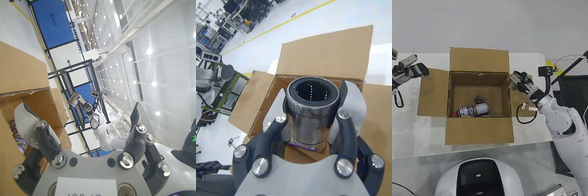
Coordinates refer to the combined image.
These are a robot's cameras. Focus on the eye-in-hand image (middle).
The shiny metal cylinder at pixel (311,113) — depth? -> The camera is 9.3cm from the shiny metal cylinder at pixel (311,113).
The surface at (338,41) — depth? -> The camera is 25.1cm from the surface at (338,41).
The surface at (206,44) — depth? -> The camera is 458.0cm from the surface at (206,44).
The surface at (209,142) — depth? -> The camera is 235.6cm from the surface at (209,142).
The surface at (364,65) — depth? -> The camera is 20.4cm from the surface at (364,65).
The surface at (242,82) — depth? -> The camera is 204.4cm from the surface at (242,82).
